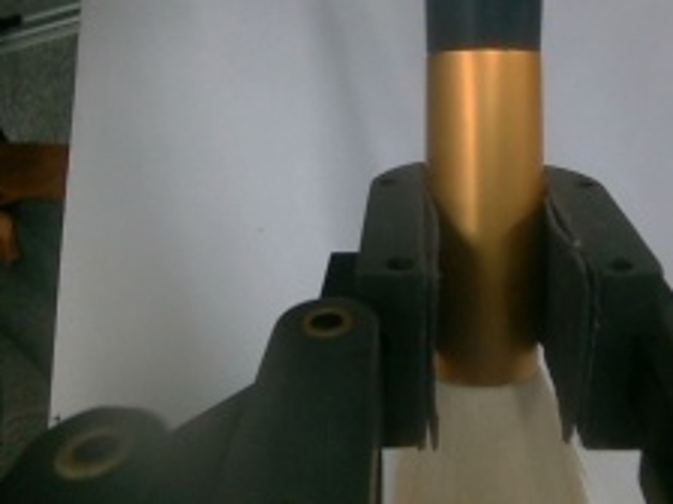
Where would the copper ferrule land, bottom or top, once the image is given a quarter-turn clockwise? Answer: Bottom
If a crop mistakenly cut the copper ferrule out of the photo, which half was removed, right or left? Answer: Right
